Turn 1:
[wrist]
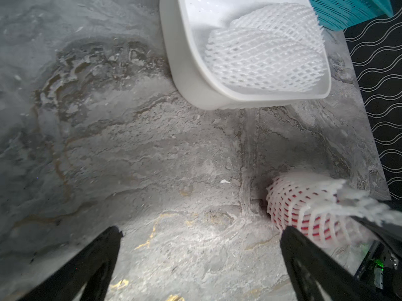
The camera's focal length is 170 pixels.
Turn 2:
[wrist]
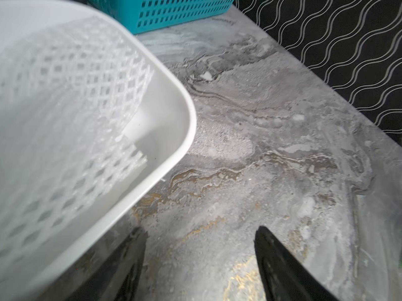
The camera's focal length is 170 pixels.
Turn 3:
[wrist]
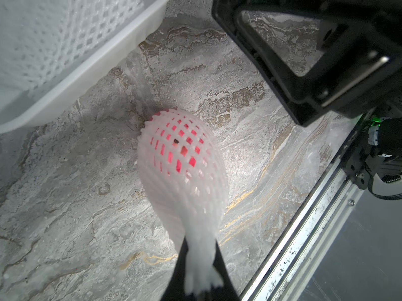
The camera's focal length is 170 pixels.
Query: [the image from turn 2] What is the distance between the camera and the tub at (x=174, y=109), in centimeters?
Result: Maybe 13.2 cm.
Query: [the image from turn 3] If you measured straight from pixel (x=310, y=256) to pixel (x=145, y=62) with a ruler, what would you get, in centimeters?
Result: I get 38.7 cm.
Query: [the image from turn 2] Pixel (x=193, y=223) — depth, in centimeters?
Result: Pixel (x=193, y=223) sits about 15.6 cm away.
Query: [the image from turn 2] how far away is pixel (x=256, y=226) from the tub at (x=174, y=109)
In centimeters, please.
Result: Just about 13.6 cm.
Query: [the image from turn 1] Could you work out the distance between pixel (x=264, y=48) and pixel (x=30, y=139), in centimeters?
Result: 21.4 cm
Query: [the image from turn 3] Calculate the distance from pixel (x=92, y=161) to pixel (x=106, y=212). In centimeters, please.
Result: I get 6.0 cm.
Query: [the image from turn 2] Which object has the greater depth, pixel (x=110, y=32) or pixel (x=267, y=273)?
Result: Pixel (x=110, y=32) is the more distant one.
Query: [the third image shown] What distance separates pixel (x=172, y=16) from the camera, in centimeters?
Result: Depth: 21.4 cm.
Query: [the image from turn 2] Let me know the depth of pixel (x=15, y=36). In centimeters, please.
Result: Around 11.2 cm.
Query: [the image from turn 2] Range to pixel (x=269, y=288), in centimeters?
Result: Estimated at 8.5 cm.
